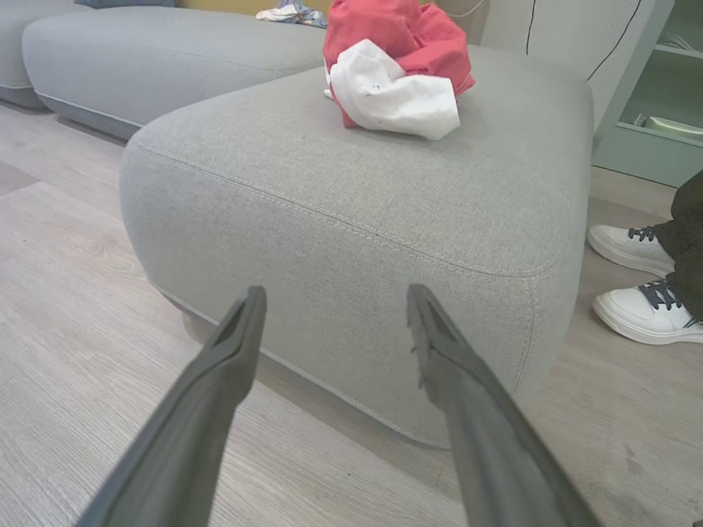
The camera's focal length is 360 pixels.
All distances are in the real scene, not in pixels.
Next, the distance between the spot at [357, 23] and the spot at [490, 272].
32.6 cm
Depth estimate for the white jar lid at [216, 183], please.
This photo doesn't show any white jar lid.
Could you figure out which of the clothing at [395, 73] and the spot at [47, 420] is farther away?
the spot at [47, 420]
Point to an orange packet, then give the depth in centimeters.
There isn't an orange packet in this view.
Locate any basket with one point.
The camera can't see the basket from here.
